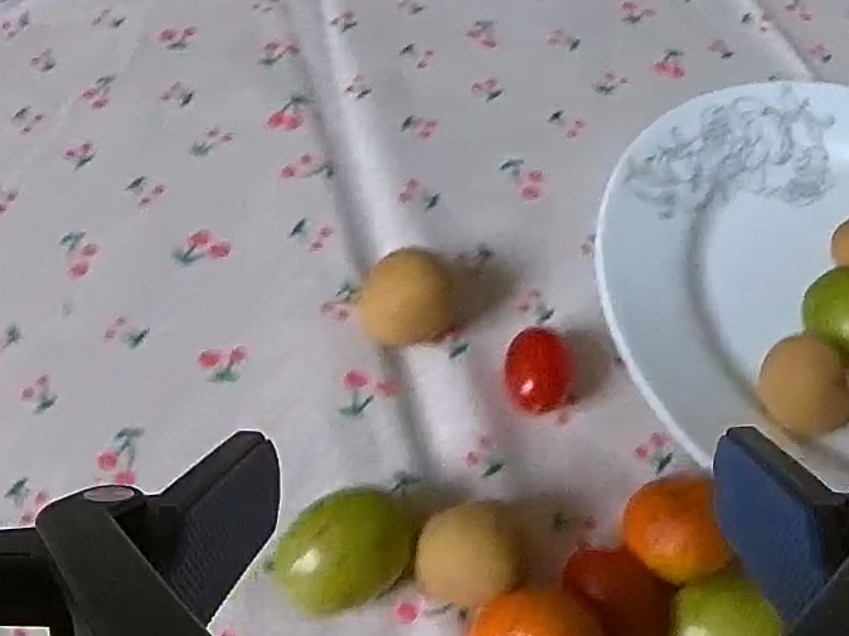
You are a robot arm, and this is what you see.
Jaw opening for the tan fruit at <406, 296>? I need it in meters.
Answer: That'd be about 0.028m.
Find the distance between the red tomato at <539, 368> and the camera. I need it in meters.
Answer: 0.255m, roughly.
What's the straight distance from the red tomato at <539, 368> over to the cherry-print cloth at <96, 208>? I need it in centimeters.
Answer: Approximately 15.7cm.
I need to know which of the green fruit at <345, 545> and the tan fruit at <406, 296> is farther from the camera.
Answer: It's the tan fruit.
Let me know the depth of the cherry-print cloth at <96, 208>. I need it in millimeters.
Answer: It's 294mm away.
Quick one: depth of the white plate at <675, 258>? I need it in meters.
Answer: It's roughly 0.292m from the lens.
